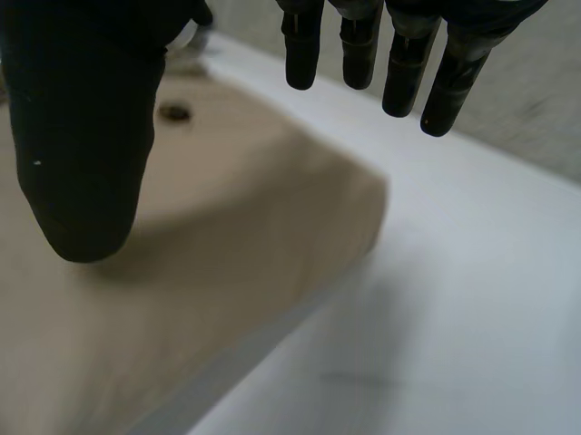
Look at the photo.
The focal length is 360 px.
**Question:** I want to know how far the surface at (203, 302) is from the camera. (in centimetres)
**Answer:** The camera is 18.4 cm from the surface at (203, 302).

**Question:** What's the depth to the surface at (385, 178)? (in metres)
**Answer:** Maybe 0.351 m.

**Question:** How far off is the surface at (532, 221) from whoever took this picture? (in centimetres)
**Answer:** The depth is 34.8 cm.

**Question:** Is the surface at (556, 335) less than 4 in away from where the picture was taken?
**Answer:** Nope

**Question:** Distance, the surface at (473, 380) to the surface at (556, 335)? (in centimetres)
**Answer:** approx 8.4 cm

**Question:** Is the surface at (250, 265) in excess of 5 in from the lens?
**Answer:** Yep

